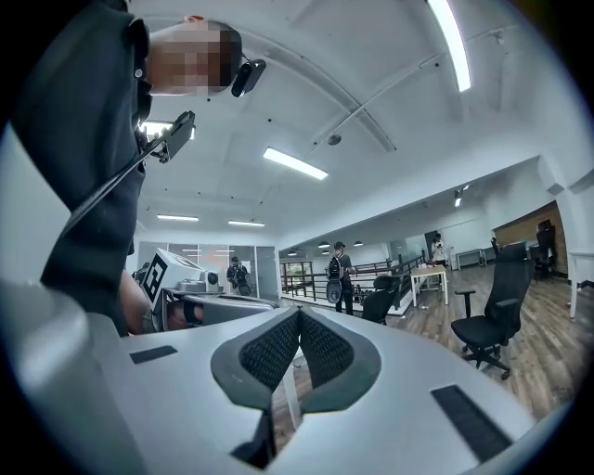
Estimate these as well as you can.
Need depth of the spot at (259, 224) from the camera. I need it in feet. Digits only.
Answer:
15.2
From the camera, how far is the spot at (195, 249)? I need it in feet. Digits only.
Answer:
13.6
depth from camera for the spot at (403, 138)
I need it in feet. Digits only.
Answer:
6.9
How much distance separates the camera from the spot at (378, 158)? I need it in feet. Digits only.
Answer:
9.0
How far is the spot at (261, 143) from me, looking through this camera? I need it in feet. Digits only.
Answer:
8.0
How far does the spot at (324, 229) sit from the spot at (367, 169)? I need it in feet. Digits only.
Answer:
6.5
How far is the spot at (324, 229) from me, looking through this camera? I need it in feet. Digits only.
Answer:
13.3
